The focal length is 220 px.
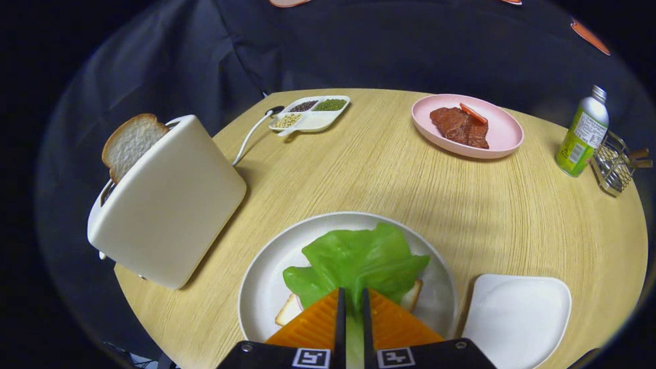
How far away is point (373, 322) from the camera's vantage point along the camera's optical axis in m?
0.089

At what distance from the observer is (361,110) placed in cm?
44.4

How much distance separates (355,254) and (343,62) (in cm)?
71.6

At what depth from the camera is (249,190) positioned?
13.50 inches

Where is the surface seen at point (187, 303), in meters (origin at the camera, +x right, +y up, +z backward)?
(-0.206, -0.180, -0.214)

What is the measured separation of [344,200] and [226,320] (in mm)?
232

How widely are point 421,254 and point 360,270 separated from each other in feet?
0.225

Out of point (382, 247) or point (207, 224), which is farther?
point (207, 224)

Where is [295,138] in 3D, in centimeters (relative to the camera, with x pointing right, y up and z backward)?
(-6.5, 10.2, -41.6)

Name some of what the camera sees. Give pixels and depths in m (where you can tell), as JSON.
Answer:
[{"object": "white tray", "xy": [516, 322], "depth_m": 0.102}, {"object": "bread slice", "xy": [129, 143]}, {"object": "leafy greens", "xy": [359, 262], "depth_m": 0.153}, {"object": "worktop", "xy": [388, 168], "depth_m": 0.298}, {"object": "round plate", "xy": [261, 282], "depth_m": 0.195}, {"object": "toaster", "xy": [169, 202], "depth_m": 0.201}]

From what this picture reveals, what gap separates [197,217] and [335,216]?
0.177m

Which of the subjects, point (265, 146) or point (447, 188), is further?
point (265, 146)

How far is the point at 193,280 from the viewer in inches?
9.39

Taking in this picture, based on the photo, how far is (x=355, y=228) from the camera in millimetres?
217

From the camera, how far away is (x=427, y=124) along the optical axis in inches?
13.59

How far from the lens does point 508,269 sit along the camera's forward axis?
0.150m

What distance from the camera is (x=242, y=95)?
34.51 inches

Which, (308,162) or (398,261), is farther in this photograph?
(308,162)
